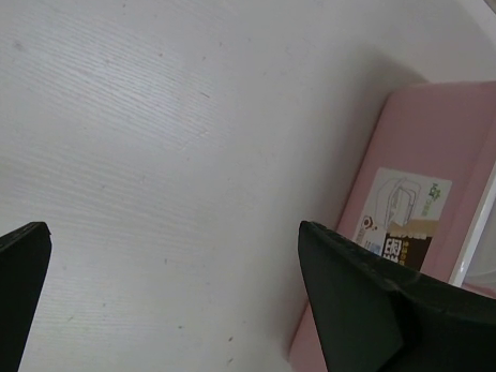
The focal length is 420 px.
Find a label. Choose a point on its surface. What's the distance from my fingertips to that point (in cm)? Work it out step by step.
Where the fingertips would meet: pixel (170, 230), depth ≈ 14.9 cm
Label: pixel (404, 205), depth ≈ 40.8 cm
Ahead = object depth − fingertip depth = 40.8 − 14.9 = 25.9 cm
Right of the fingertips ≈ 21.9 cm
Down from the fingertips ≈ 0.4 cm
Straight-line distance = √(ahead² + right² + down²) = √(25.9² + 21.9² + 0.4²) = 33.9 cm
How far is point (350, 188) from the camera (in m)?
0.476
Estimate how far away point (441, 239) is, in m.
0.369
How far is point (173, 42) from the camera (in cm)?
32.3
